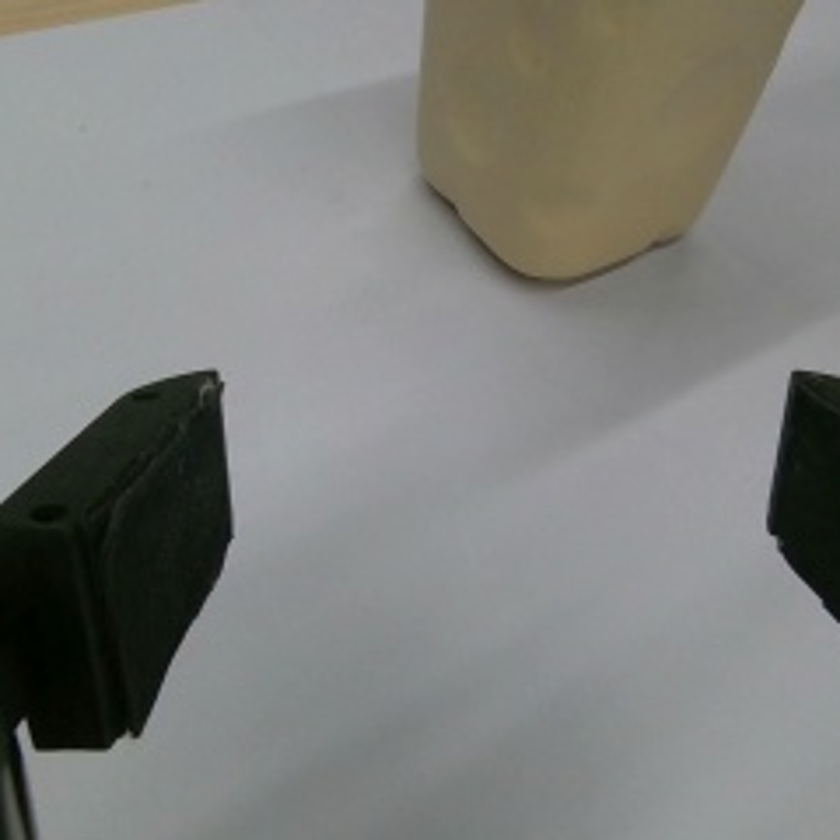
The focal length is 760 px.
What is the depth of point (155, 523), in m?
0.080
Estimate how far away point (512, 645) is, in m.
0.178
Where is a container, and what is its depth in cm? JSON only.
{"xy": [589, 145], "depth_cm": 20.1}
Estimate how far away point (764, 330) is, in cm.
24.9
